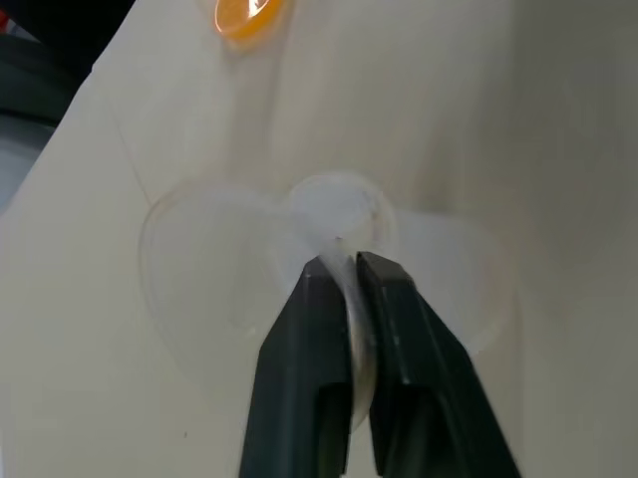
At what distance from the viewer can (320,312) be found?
6.8 centimetres

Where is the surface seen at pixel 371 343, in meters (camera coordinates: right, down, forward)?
(0.009, 0.018, 0.070)

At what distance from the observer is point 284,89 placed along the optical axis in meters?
0.28

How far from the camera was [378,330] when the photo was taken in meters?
0.07

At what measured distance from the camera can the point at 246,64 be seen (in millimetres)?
323

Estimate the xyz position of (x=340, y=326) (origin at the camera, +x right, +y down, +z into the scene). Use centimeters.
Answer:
(0.3, 1.4, 6.5)

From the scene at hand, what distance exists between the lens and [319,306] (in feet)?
0.23

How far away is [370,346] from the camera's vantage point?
70mm

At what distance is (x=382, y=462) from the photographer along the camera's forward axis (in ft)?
0.23

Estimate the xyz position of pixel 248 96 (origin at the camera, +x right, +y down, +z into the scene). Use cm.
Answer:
(-5.6, -11.5, 30.8)

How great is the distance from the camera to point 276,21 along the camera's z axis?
315mm

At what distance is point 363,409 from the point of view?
0.227 ft
